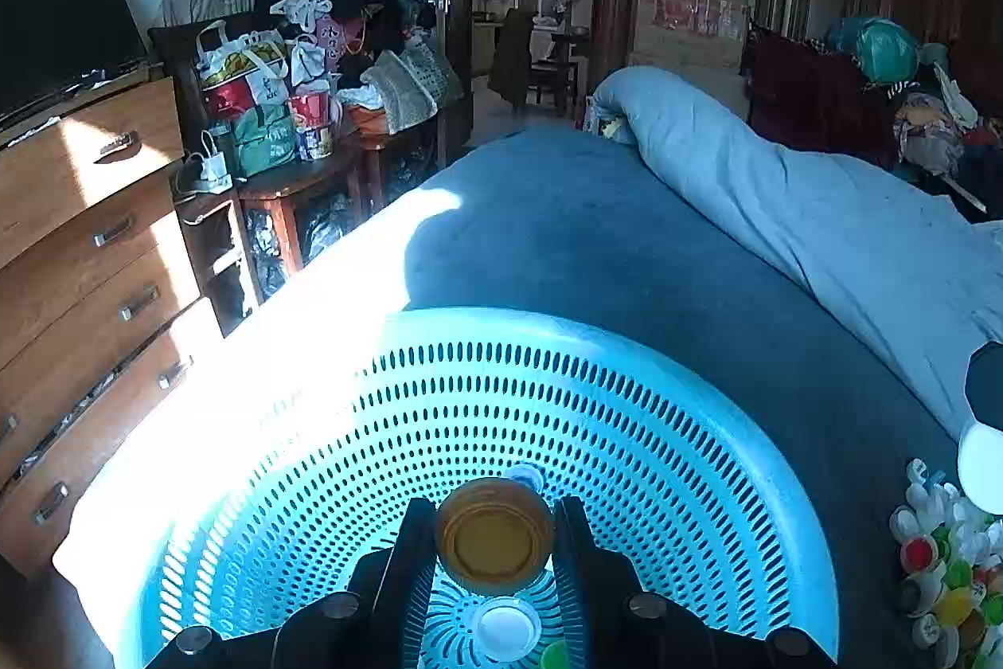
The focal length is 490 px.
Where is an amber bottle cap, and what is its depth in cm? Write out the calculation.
Pixel: (493, 536)
Edges: (494, 477), (494, 596)
Span in the image = 596 - 477 = 119 px
Actual span ≈ 2.8 cm
Distance = focal length * actual span / span in the image = 490 * 2.8 / 119 = 11.5 cm
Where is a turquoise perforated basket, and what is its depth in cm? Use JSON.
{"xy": [751, 490], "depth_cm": 23.6}
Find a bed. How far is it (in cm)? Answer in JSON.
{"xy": [647, 251], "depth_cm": 66.1}
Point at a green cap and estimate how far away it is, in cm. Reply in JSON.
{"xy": [556, 663], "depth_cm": 23.6}
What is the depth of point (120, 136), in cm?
59.2
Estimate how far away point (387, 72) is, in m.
1.375
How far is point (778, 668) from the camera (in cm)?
5.7
